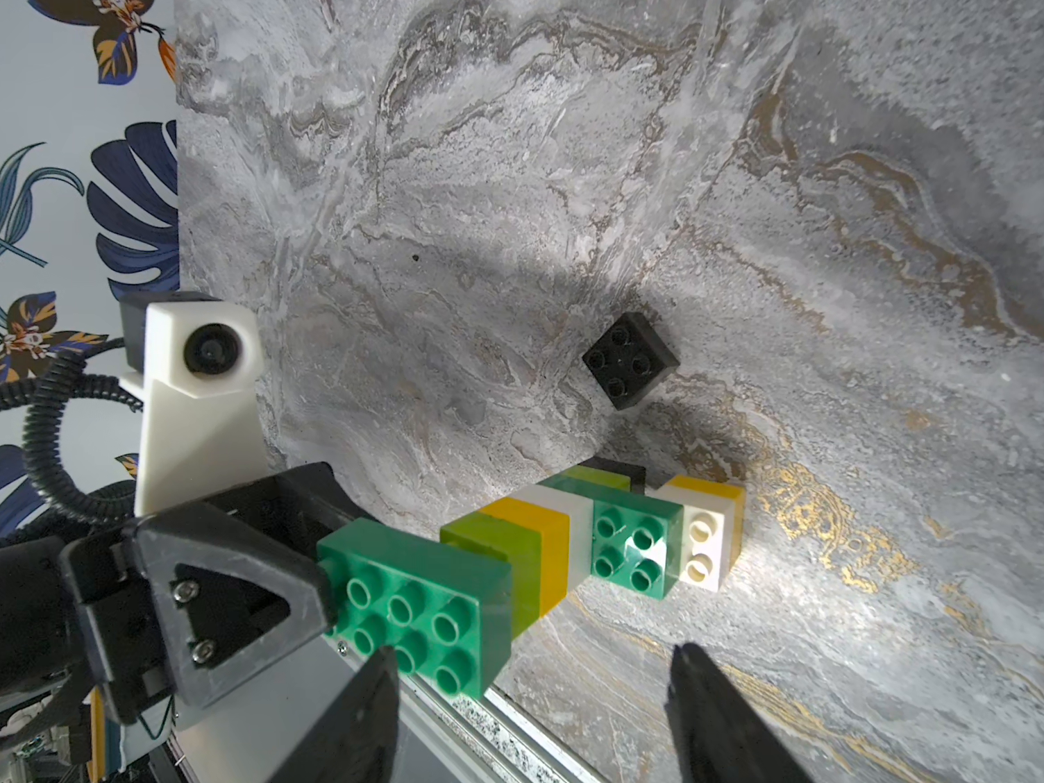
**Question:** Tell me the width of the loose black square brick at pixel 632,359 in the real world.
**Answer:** 3.5 centimetres

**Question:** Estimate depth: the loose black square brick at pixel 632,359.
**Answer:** 21.6 centimetres

